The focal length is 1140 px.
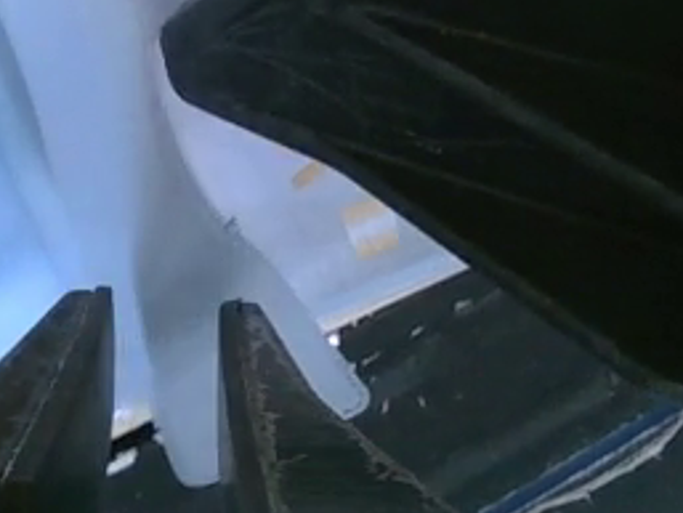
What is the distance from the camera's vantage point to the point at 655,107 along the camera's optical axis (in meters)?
0.106

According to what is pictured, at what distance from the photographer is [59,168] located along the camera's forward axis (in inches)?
6.63

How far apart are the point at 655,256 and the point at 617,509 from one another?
0.150 m

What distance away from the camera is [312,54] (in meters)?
0.129

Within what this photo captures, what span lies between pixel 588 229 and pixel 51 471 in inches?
2.38

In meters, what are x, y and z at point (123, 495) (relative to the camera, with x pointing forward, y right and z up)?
(0.209, -0.040, -0.043)

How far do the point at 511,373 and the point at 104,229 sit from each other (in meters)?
0.091

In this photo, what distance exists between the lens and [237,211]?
183mm

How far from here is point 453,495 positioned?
0.779ft

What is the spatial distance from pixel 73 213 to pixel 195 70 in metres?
0.043

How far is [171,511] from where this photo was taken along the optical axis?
0.705ft

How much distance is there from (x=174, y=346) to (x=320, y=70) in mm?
74

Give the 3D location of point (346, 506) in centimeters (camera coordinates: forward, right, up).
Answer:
(8.4, 0.0, -1.8)

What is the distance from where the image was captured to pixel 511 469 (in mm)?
240

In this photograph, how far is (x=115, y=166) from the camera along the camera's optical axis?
17.0 centimetres

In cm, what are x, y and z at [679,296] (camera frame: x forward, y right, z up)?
(11.5, 3.2, -0.4)

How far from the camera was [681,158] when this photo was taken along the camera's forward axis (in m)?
0.104
